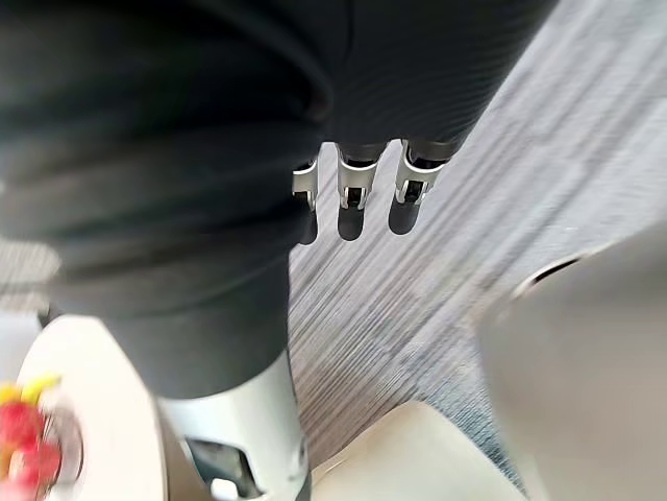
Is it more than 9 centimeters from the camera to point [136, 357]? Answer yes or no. no
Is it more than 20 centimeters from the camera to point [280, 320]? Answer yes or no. no
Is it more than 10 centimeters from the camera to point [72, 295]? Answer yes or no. no
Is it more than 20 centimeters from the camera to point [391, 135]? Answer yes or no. no
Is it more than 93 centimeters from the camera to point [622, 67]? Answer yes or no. no
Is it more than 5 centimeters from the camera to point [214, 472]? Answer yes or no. yes
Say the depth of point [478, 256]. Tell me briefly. From the lens, point [478, 256] is about 52.5 centimeters away.
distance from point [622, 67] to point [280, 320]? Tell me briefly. The distance separating point [622, 67] and point [280, 320] is roughly 66.0 centimeters.
